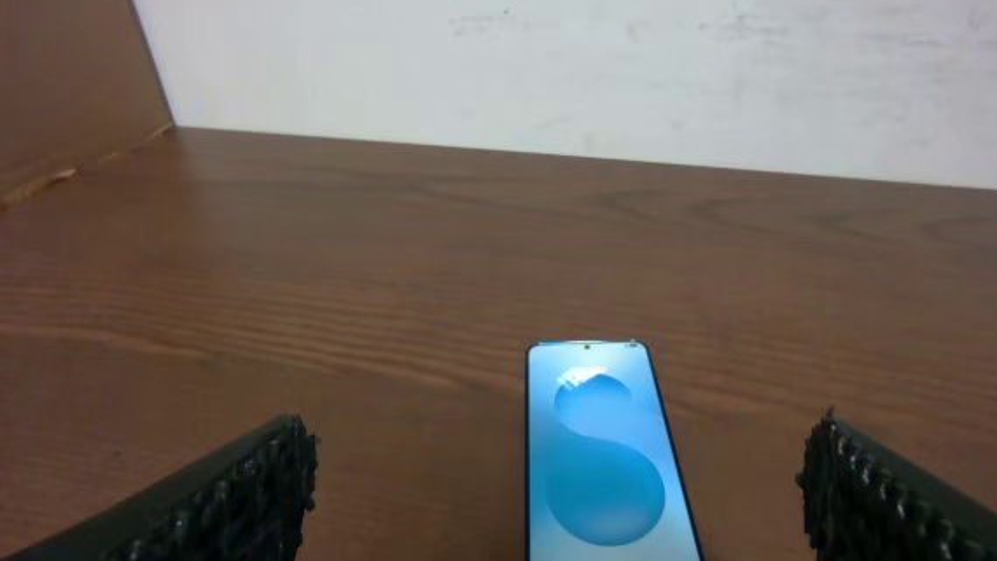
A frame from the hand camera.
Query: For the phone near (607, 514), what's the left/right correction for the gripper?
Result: Best guess: 2.0 centimeters right.
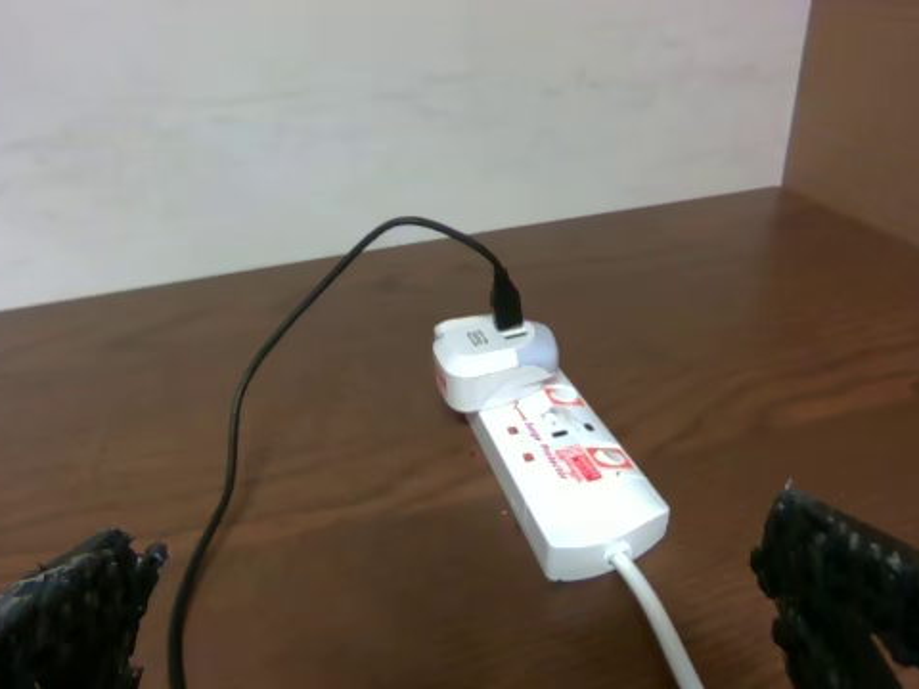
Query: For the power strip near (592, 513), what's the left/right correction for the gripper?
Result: Best guess: 7.5 centimeters right.
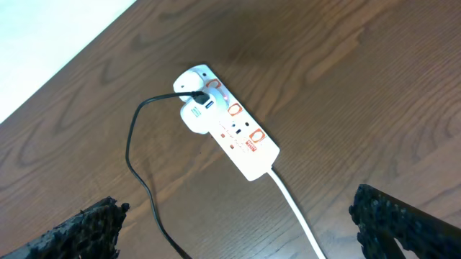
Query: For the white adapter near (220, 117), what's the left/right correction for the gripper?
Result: Best guess: 1.4 centimeters left.
